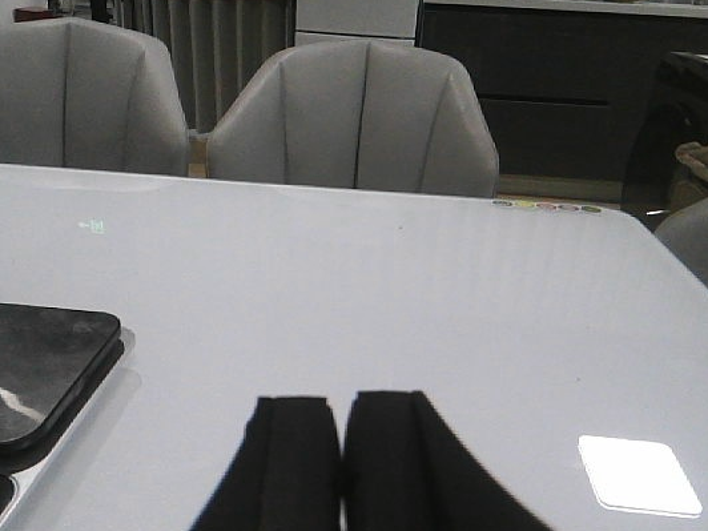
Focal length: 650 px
> which of the spot at (171, 83) and the spot at (485, 459) does the camera see from farther away
Answer in a sentence.
Of the spot at (171, 83) and the spot at (485, 459), the one sitting further away is the spot at (171, 83).
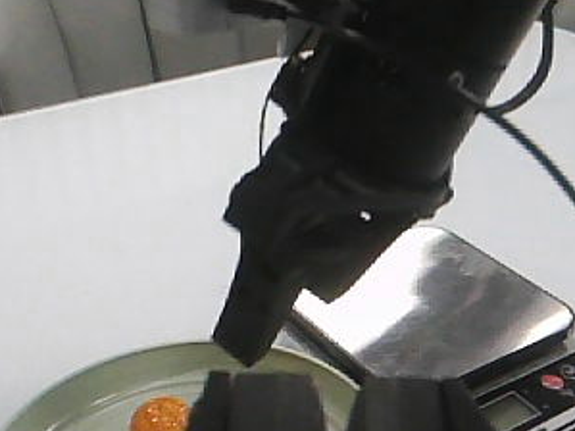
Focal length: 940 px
> which of the spot at (456, 122) and the spot at (454, 345) does the camera see from farther away
Answer in a sentence.
Of the spot at (456, 122) and the spot at (454, 345), the one sitting further away is the spot at (454, 345).
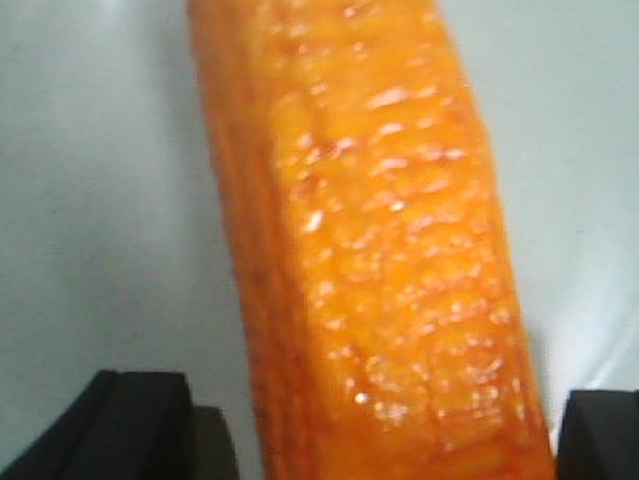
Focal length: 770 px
> which of the spot at (545, 228) and the corn at (376, 311) does the camera see from farther away
Answer in a sentence.
Of the spot at (545, 228) and the corn at (376, 311), the one sitting further away is the spot at (545, 228).
